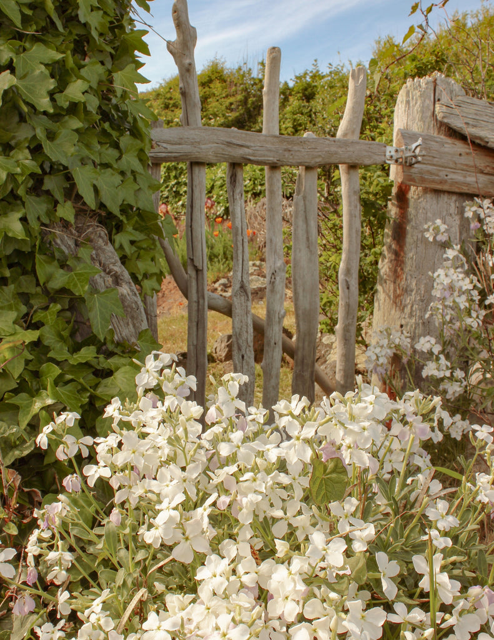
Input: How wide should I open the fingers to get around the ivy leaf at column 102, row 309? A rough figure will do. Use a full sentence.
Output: Edge to edge, the ivy leaf at column 102, row 309 spans 75 millimetres.
